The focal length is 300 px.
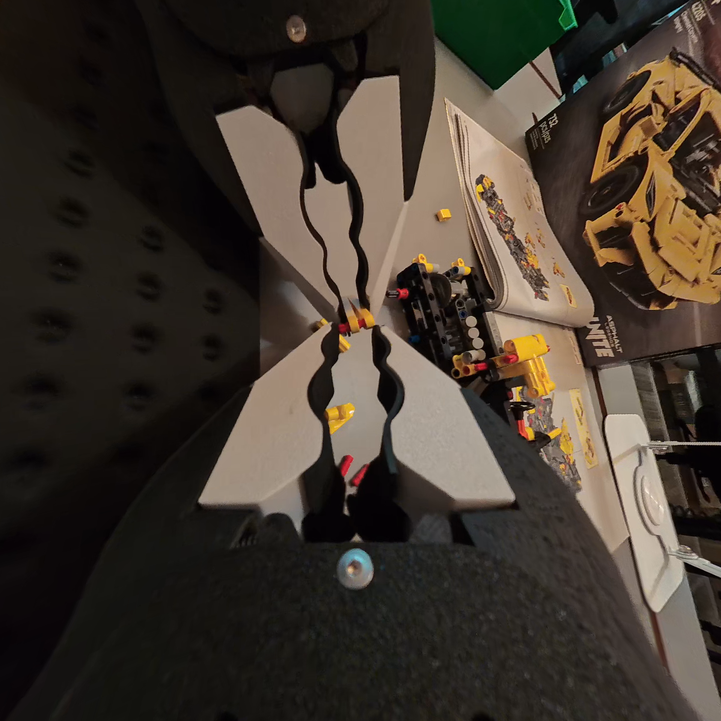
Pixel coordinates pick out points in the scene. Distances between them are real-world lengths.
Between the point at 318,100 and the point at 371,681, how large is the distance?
0.168 meters

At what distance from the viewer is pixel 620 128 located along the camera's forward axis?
38.2 cm

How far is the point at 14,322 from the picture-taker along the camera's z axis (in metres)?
0.092

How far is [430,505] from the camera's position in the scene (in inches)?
2.60

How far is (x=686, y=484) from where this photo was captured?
7.718 feet

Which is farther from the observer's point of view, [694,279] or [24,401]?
[694,279]

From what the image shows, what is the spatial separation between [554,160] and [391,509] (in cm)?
53.5

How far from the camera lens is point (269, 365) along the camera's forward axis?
6.40 inches

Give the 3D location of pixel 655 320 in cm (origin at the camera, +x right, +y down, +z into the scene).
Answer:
(34.2, -4.7, 35.2)

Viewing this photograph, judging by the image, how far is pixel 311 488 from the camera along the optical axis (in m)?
0.070

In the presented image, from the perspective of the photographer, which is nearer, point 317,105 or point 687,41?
point 317,105

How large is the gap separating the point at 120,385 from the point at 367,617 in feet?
0.355

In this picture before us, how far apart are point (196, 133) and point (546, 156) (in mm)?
534

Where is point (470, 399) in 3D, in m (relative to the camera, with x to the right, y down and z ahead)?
(0.033, 0.012, 0.090)

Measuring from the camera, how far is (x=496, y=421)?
8.3 cm

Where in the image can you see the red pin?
(343, 326)

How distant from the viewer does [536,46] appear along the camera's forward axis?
1.295ft

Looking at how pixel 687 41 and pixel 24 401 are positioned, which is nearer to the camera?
pixel 24 401
